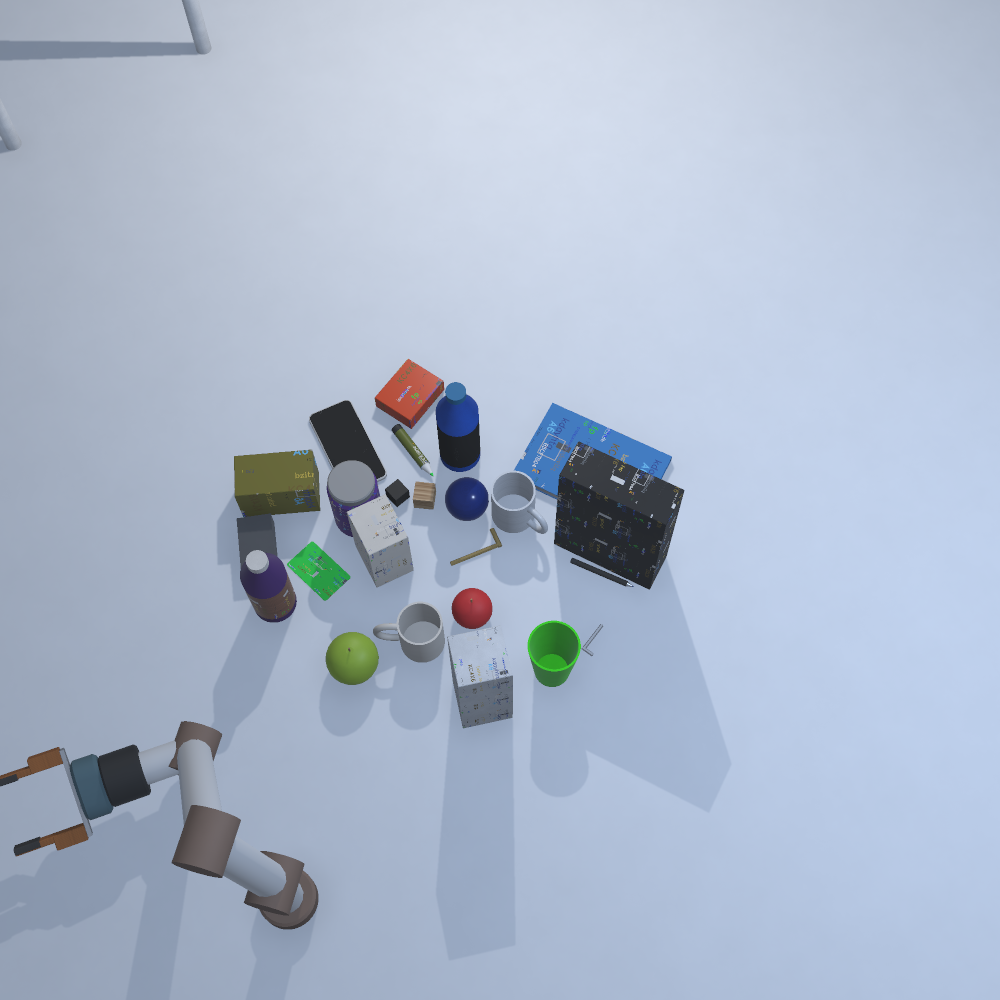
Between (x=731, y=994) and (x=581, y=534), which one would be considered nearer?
(x=731, y=994)

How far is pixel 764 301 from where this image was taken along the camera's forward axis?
2.267 m

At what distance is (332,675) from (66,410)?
0.638m

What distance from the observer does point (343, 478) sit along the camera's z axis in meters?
1.996

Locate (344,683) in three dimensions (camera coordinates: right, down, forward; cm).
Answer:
(-22.2, 26.1, 196.6)

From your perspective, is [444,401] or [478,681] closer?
[478,681]

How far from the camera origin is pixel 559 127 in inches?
95.26

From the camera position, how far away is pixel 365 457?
2.143 m

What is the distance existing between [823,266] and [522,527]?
0.695 m

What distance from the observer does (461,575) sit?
2.068 m

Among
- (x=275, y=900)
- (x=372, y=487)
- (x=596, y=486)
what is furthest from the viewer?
(x=372, y=487)

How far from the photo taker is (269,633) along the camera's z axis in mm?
2032

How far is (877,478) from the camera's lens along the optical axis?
213.1 cm

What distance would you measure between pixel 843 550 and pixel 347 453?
2.534 feet

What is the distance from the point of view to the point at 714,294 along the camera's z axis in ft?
7.457

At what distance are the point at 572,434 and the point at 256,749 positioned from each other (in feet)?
2.212

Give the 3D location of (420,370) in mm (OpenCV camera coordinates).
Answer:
(-126, -205, 2182)
